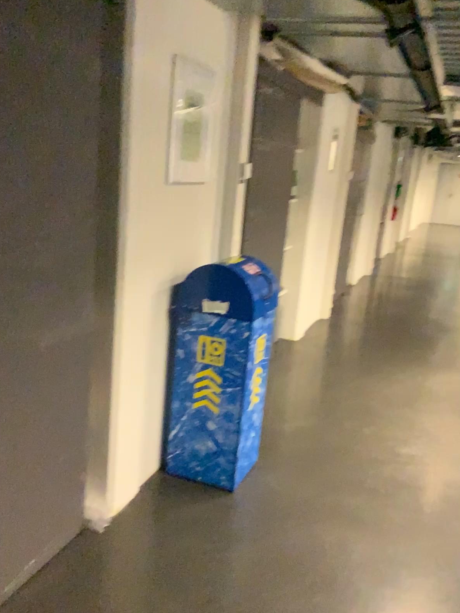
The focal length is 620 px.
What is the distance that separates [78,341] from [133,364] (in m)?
0.42

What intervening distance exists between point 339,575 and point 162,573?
69 centimetres

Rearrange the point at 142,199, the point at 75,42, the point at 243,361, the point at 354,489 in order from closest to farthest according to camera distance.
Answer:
the point at 75,42, the point at 142,199, the point at 243,361, the point at 354,489

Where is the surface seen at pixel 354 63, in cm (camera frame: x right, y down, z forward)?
(70, -137, 352)

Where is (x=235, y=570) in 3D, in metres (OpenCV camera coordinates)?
(0.02, 1.03, 2.39)

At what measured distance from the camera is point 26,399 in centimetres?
207

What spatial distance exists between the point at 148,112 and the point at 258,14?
2.48ft

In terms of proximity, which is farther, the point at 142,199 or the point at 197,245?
the point at 197,245

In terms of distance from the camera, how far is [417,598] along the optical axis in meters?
2.32

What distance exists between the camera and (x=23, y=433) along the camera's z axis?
2.08m

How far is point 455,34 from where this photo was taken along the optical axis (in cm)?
249

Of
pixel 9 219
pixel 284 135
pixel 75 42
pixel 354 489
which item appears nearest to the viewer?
pixel 9 219

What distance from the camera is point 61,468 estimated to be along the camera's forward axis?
2.37 metres

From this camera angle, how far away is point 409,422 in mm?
4027

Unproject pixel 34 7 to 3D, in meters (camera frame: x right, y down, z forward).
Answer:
(-0.56, -0.86, 1.79)

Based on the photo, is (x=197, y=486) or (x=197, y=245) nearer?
(x=197, y=486)

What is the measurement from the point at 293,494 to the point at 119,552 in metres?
0.94

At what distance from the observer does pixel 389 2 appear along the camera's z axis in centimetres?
230

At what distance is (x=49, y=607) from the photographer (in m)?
2.09

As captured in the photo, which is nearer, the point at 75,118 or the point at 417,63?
the point at 75,118

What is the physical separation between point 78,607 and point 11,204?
1.37m

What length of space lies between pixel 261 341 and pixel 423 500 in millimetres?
1124

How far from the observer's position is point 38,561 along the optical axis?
7.47 feet
